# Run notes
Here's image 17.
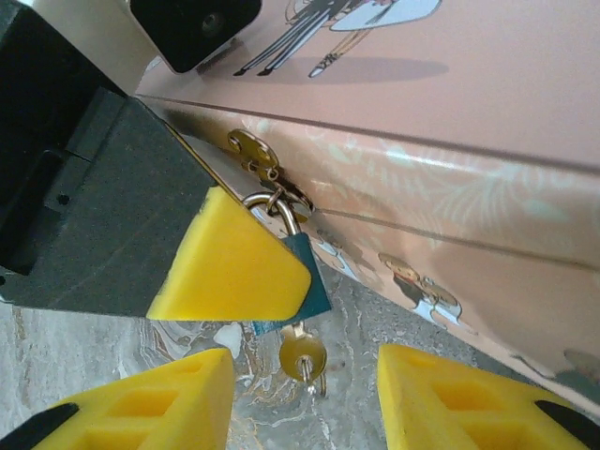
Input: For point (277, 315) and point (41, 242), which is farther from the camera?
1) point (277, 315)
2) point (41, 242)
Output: 1)
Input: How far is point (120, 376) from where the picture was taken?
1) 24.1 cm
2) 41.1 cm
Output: 1)
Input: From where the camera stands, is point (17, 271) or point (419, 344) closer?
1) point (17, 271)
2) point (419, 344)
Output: 1)
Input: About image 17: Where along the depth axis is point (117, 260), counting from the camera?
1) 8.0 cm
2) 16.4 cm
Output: 1)
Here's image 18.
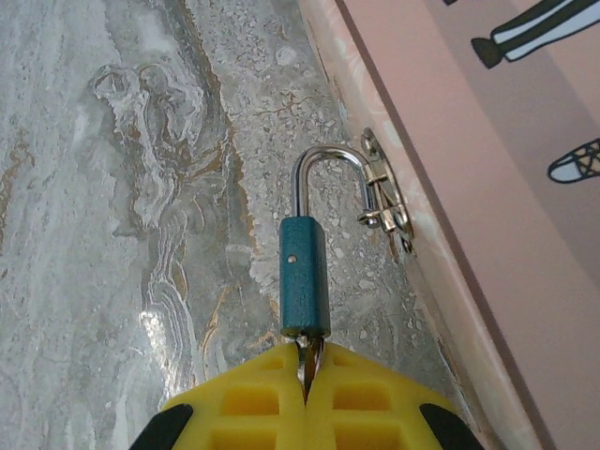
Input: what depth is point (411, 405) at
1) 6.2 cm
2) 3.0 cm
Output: 1)
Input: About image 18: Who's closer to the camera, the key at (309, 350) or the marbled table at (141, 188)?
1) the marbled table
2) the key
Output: 2)
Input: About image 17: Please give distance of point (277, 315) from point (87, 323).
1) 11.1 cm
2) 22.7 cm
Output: 2)
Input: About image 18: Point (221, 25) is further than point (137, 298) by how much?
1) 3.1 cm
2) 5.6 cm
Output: 1)
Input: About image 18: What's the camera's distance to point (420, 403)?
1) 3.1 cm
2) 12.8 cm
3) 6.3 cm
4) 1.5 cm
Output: 3)
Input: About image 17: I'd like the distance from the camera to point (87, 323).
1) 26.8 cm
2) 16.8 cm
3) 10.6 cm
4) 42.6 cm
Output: 1)
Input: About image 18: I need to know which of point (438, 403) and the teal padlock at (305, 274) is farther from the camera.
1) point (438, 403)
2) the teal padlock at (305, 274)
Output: 2)
